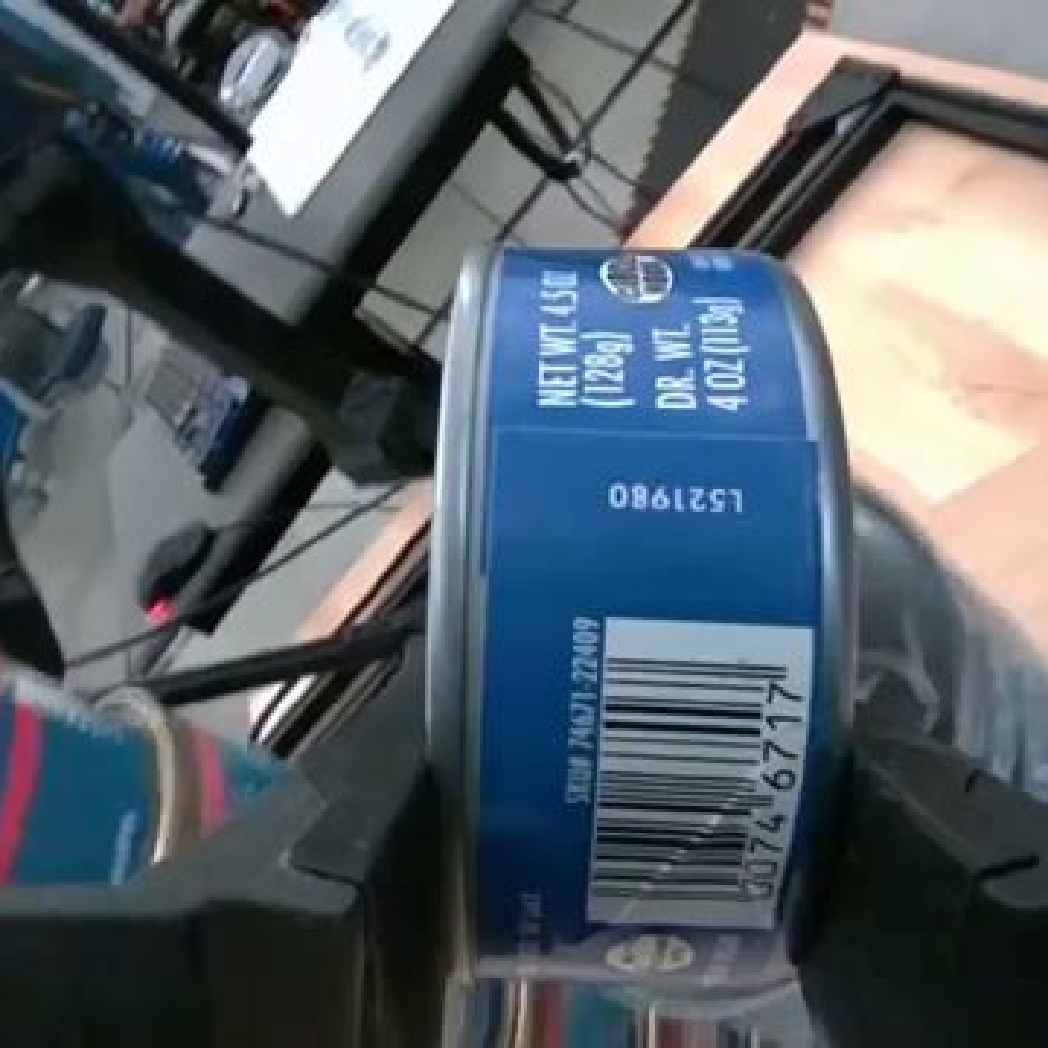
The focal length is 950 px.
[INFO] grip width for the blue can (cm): 4
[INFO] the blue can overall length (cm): 7
